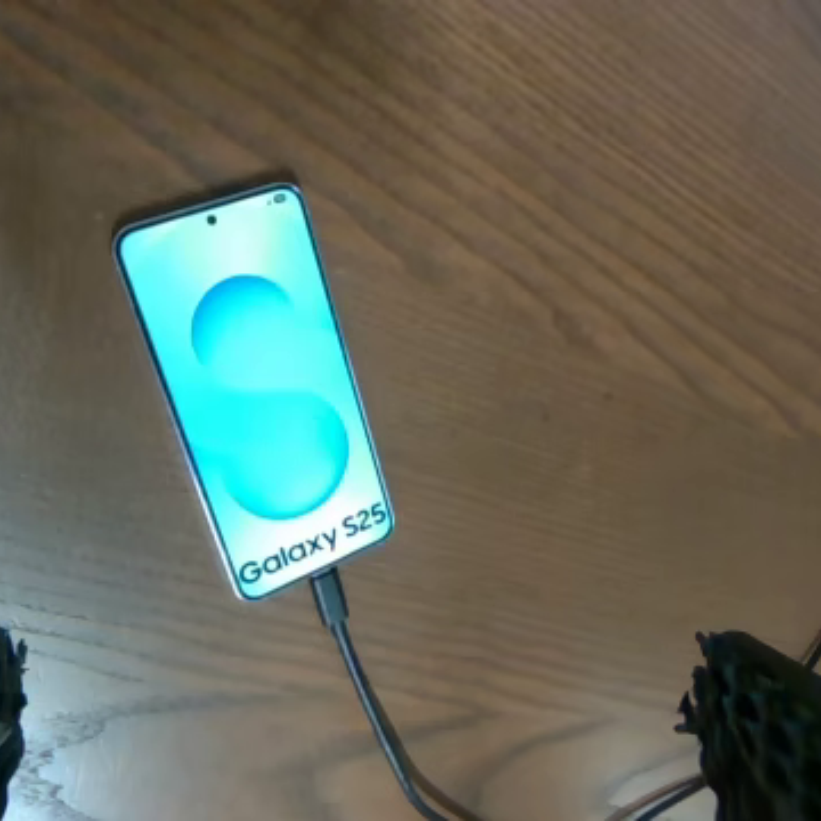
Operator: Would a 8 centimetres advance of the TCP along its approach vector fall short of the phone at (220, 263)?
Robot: yes
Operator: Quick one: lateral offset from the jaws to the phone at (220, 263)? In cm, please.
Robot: 4.6 centimetres left
